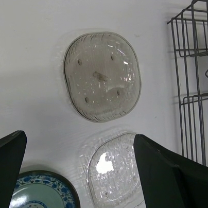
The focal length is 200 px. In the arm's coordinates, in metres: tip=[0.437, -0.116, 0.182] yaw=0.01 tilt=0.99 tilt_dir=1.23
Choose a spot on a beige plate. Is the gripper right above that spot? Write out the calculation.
Beige plate: pixel (102, 76)
Where the gripper would land: (31, 126)
Offset right in the picture ~ 0.119 m
Offset up in the picture ~ 0.085 m
Picture right, in the arm's axes = (cos(yaw), sin(yaw)) = (cos(0.01), sin(0.01)) = (1.000, 0.010)
Picture up, in the arm's axes = (-sin(yaw), cos(yaw)) = (-0.010, 1.000)
Move = offset right * picture right + offset up * picture up = 0.119 * (1.000, 0.010) + 0.085 * (-0.010, 1.000) = (0.118, 0.086) m
New position = tip + move = (0.437, -0.116) + (0.118, 0.086) = (0.555, -0.030) m
Distance to move = sqrt(0.118**2 + 0.086**2) = 0.146 m
Lined up (within 0.02 m)? 0.146 >= 0.02, so no
